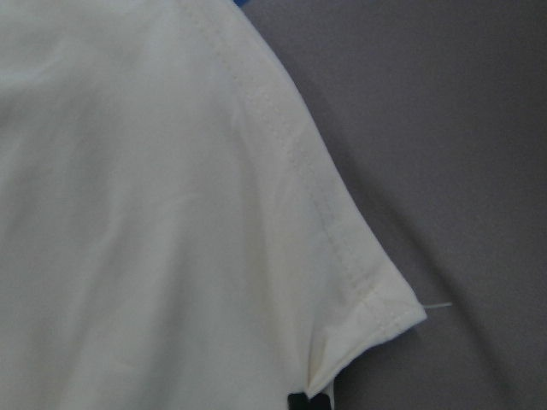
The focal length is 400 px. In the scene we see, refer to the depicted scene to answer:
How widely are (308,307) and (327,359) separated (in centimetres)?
1.9

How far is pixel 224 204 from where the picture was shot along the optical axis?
159 mm

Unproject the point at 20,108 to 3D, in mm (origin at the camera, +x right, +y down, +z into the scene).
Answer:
(-106, -40, 165)

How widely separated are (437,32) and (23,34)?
17.6 cm

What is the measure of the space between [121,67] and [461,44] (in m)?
0.144

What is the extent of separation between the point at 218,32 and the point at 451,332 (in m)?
0.160

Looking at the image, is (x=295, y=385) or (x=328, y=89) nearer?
(x=295, y=385)

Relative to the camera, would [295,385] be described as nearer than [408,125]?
Yes

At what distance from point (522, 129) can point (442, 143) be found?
0.034 metres

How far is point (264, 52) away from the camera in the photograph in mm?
167

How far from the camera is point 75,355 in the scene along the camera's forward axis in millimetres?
152

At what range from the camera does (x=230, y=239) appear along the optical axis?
15.7 centimetres

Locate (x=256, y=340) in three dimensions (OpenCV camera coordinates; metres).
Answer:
(-0.007, 0.051, 0.148)

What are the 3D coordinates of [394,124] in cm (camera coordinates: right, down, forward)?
(5.1, -3.4, 16.7)

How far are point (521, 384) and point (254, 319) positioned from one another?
4.49 inches

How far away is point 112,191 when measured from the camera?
16.4 centimetres

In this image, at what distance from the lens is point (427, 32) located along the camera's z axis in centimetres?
16.8

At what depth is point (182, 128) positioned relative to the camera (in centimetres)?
16.4

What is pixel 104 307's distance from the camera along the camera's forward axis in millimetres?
154

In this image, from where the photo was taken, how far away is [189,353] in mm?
148
